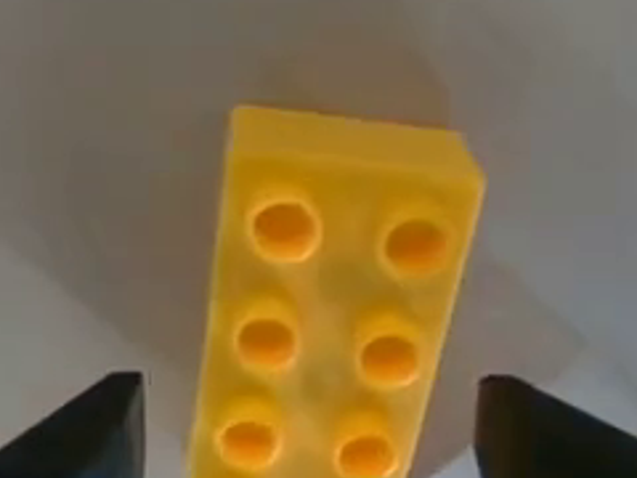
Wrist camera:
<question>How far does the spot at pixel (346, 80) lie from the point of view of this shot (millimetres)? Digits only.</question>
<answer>126</answer>
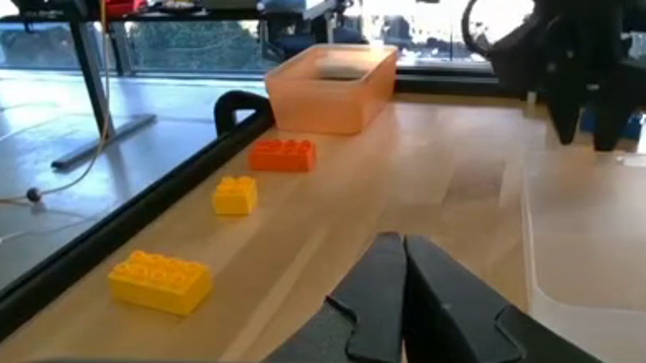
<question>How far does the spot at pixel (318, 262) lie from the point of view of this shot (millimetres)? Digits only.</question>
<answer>407</answer>
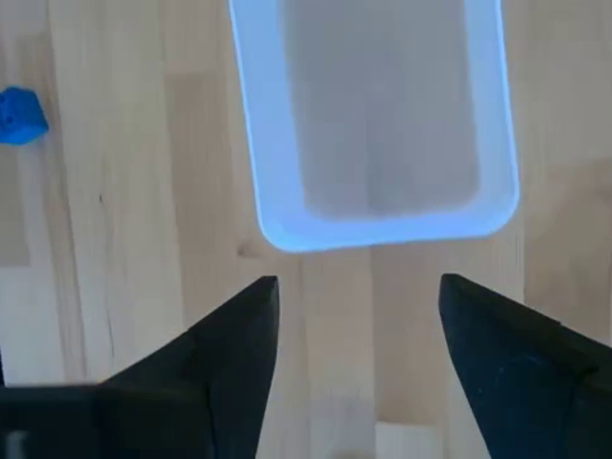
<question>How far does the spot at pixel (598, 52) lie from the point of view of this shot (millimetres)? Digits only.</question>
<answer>222</answer>
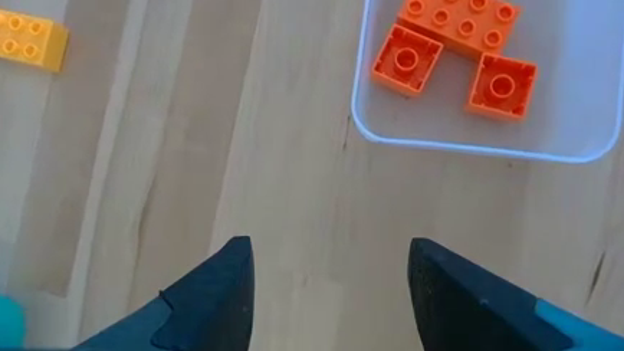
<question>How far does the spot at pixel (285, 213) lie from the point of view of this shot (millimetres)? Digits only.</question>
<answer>304</answer>
